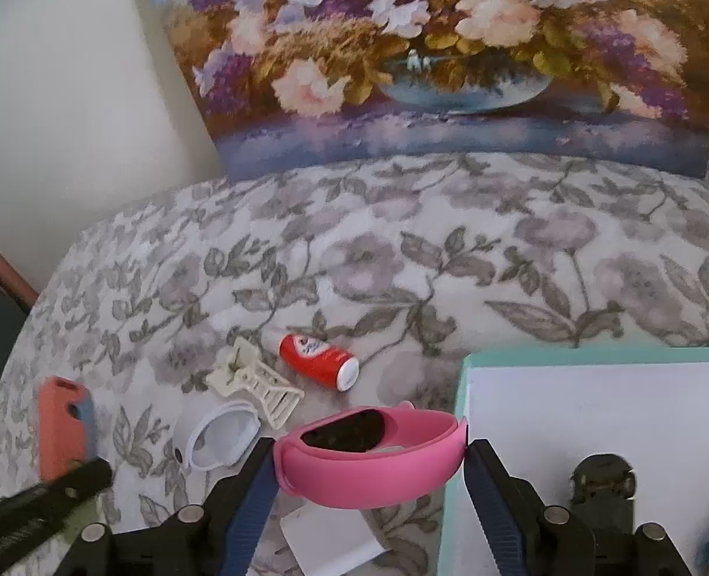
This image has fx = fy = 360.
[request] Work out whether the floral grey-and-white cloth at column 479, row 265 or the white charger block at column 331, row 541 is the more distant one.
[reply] That would be the floral grey-and-white cloth.
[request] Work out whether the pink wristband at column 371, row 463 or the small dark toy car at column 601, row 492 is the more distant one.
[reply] That would be the small dark toy car.
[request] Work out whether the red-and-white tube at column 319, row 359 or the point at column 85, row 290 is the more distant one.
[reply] That would be the point at column 85, row 290.
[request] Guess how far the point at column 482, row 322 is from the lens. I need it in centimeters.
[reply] 22.0 cm or so.
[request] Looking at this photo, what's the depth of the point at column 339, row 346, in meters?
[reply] 0.240 m or so.
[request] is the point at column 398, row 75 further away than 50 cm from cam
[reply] no
